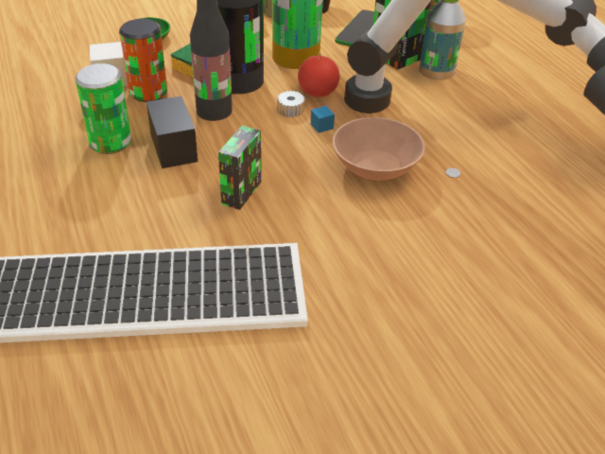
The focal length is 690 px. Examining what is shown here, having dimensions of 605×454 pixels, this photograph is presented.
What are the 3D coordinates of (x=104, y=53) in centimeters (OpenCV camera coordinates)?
(-33.8, -29.6, 115.7)

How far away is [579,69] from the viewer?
1.265 meters

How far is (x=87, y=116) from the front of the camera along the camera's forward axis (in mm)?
998

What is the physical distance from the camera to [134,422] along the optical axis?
70.6 centimetres

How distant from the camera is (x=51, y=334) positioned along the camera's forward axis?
77.0 centimetres

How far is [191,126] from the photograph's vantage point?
3.268ft

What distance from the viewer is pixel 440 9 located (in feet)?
3.803

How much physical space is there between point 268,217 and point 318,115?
22.3cm

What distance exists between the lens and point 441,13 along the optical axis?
1.157m

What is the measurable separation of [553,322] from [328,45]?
70.9cm

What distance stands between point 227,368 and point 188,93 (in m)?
0.579

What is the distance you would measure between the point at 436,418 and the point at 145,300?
354 millimetres

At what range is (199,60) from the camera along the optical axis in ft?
3.424

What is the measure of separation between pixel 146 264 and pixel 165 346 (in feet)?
0.396

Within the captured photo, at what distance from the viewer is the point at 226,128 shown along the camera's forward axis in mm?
1101

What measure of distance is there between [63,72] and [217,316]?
0.657 meters

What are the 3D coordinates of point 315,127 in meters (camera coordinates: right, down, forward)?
(0.020, -0.159, 1.101)

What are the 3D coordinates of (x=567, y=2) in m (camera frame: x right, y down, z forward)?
(0.388, -0.329, 1.029)
